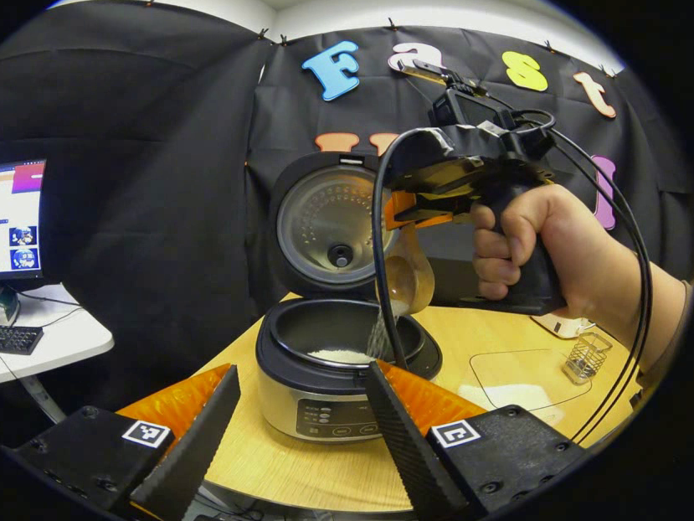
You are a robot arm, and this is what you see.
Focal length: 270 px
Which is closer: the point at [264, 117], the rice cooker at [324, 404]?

the rice cooker at [324, 404]

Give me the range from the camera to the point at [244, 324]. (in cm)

Looks like 97.0 centimetres.

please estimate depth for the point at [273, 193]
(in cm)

That's 33.3 centimetres.

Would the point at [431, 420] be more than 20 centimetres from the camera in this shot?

No.

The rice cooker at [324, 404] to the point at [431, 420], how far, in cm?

Estimated: 14.4 centimetres.

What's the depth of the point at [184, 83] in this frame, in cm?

It's about 59.1 centimetres away.

